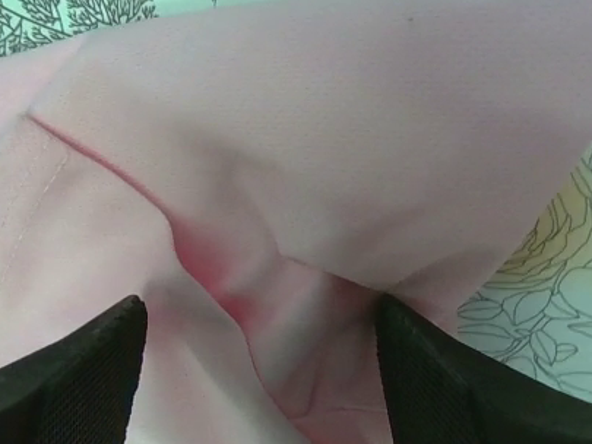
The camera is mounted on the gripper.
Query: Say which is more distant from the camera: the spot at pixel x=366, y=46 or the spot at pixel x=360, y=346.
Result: The spot at pixel x=360, y=346
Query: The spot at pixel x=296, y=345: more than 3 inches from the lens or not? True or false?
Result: True
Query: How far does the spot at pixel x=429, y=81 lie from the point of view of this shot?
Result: 5.1 inches
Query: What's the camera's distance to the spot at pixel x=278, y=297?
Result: 6.0 inches
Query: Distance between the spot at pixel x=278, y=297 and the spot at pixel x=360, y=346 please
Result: 1.0 inches
